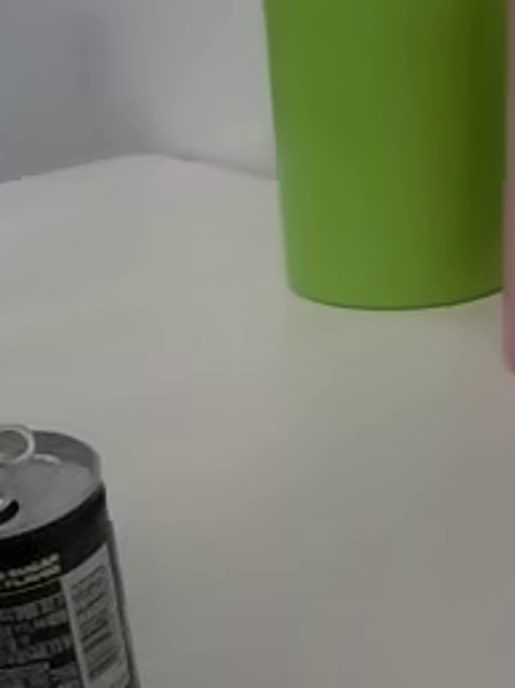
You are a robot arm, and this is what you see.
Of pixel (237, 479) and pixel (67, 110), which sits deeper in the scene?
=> pixel (67, 110)
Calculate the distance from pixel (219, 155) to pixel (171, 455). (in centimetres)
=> 63.1 centimeters
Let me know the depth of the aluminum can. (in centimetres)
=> 22.8 centimeters
